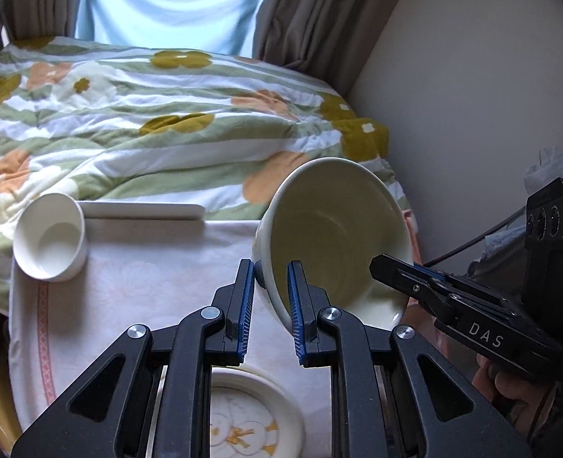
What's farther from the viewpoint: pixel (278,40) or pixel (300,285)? pixel (278,40)
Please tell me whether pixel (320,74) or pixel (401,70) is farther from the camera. pixel (320,74)
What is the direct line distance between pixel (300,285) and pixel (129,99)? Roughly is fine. 823 mm
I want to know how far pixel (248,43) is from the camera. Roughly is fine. 1053 mm
